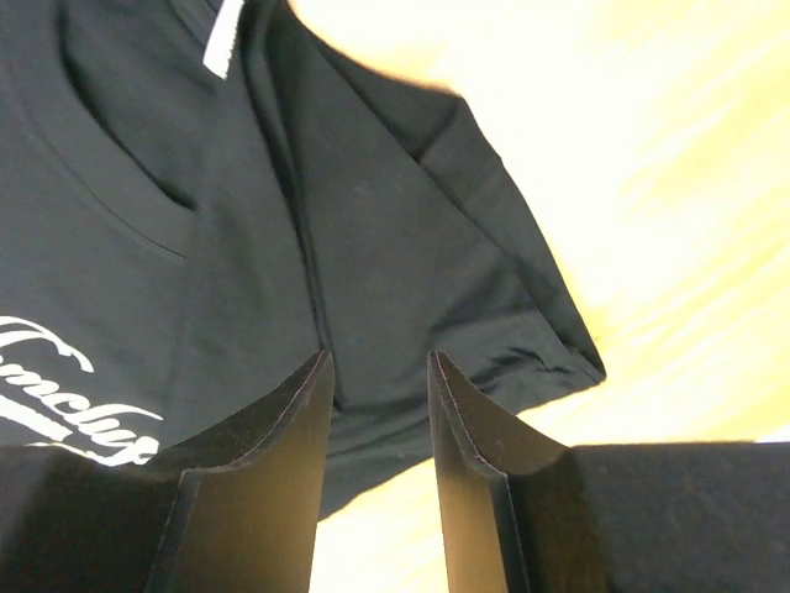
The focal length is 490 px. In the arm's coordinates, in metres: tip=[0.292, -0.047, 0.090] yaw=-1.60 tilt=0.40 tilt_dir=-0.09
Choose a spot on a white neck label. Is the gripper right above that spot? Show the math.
White neck label: at (225, 37)
Where the gripper would land: (379, 265)
Offset right in the picture ≈ -0.053 m
Offset up in the picture ≈ 0.091 m
Picture right, in the arm's axes = (cos(yaw), sin(yaw)) = (cos(-1.60), sin(-1.60)) = (-0.029, -1.000)
Picture up, in the arm's axes = (-sin(yaw), cos(yaw)) = (1.000, -0.029)
Move = offset right · picture right + offset up · picture up = -0.053 · (-0.029, -1.000) + 0.091 · (1.000, -0.029) = (0.093, 0.050) m
Target = tip + move = (0.292, -0.047) + (0.093, 0.050) = (0.385, 0.003) m
Length of the move = √(0.093² + 0.050²) = 0.106 m
Lined up (within 0.02 m)? 0.106 ≥ 0.02, so no
